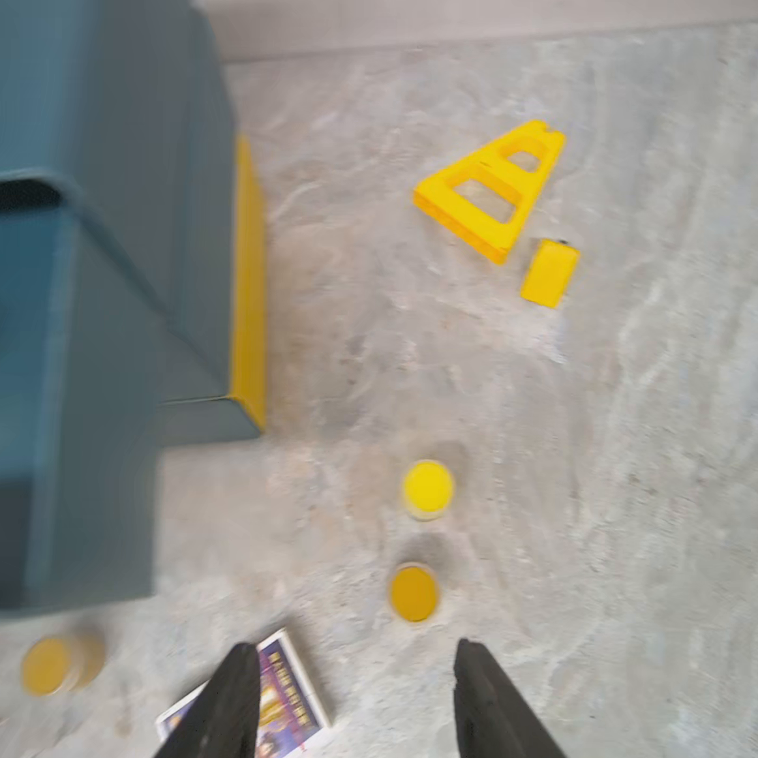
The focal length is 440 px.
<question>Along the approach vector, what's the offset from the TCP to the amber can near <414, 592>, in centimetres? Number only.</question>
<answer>13.1</answer>
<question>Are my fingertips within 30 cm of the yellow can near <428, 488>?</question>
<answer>Yes.</answer>
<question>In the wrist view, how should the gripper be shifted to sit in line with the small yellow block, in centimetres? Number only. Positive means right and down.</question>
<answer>+14.7, -2.1</answer>
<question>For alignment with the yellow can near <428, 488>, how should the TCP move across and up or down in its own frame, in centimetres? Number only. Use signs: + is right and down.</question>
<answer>+4.4, +8.6</answer>
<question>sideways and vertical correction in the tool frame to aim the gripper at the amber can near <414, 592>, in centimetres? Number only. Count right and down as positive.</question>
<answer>+3.3, +12.7</answer>
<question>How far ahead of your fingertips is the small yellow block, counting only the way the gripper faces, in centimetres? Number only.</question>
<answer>28.6</answer>
